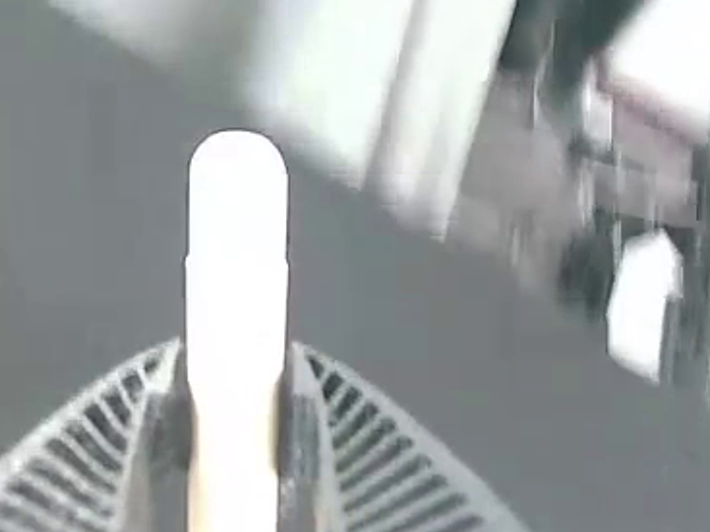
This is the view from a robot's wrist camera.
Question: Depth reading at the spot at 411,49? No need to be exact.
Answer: 60 cm

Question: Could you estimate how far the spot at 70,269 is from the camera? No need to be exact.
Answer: 40 cm

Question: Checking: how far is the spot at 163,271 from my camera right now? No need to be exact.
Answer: 42 cm

